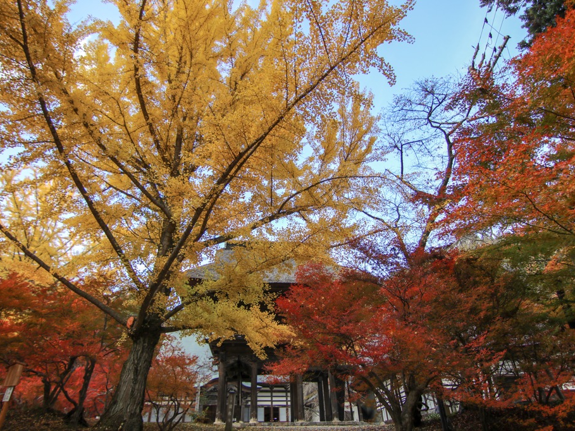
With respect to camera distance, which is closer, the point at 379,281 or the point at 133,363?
the point at 133,363

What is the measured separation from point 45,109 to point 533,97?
254 inches

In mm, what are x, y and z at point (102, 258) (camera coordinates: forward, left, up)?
(5443, 3008, -702)

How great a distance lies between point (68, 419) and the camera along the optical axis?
8.63m

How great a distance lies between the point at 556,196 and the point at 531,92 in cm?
199

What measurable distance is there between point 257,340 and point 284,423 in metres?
7.68

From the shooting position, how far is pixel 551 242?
5.21 metres

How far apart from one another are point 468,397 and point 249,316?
13.3 feet

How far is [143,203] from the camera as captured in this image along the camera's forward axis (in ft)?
18.9

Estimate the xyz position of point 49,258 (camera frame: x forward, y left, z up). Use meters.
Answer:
(9.71, 6.93, -1.26)

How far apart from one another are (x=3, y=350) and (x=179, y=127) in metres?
6.24

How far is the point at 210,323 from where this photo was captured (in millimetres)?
4696

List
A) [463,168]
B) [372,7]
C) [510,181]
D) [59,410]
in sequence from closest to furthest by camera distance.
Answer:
[372,7], [510,181], [463,168], [59,410]

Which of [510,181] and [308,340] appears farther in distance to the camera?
[308,340]

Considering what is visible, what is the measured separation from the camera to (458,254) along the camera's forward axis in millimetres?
7242

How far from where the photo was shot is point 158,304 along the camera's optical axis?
4.75 meters

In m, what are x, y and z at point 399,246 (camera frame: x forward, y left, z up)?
(7.95, -2.59, -0.73)

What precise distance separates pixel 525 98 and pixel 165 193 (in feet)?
18.6

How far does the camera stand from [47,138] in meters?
4.00

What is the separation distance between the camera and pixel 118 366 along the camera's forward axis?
991 cm

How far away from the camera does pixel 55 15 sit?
3427mm

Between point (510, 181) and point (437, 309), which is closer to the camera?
point (510, 181)

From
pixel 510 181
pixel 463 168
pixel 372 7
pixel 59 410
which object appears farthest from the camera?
pixel 59 410
